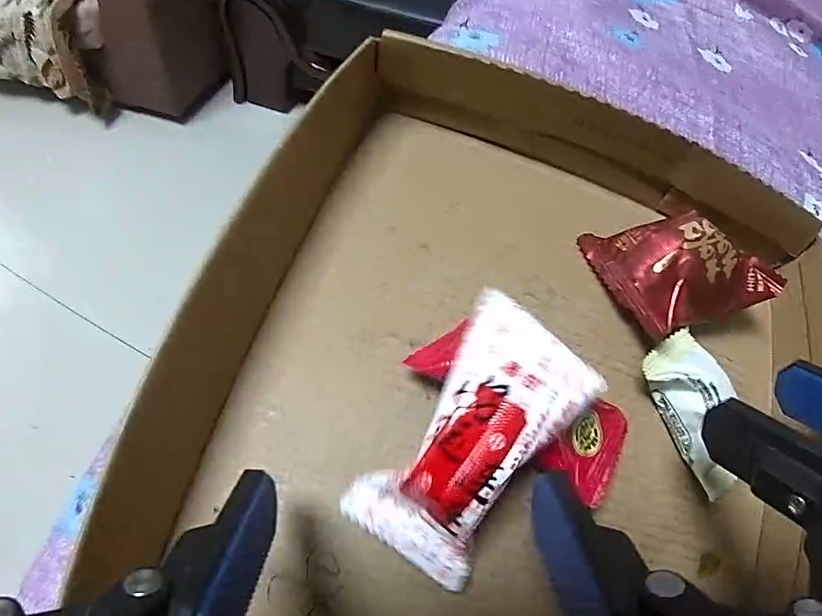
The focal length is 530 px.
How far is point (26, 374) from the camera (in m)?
0.940
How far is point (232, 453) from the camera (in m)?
0.146
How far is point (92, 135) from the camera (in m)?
1.193
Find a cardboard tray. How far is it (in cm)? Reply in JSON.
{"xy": [433, 176], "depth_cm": 18.9}
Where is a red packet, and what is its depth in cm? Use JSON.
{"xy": [675, 273], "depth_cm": 15.4}
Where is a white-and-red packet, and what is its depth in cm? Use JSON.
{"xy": [514, 389], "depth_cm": 12.7}
